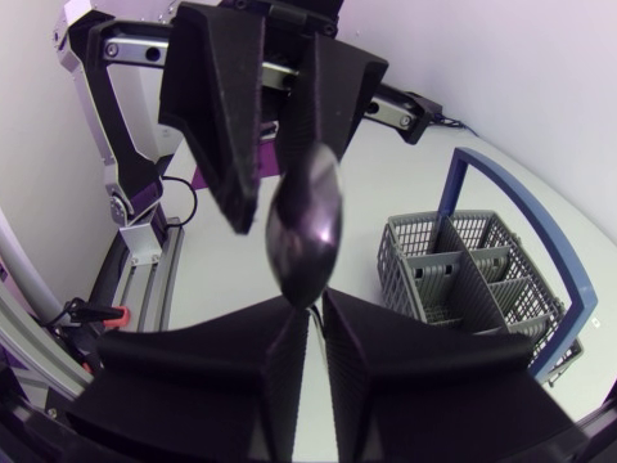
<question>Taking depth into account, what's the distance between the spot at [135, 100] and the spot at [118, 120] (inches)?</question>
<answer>93.1</answer>
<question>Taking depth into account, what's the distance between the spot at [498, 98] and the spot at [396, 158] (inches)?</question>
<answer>16.6</answer>
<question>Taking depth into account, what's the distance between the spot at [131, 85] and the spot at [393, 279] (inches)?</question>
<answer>105.3</answer>
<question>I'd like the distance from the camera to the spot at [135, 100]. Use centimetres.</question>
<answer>206.7</answer>
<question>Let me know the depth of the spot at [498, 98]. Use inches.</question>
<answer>27.4</answer>
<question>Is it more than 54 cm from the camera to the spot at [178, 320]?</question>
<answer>No</answer>
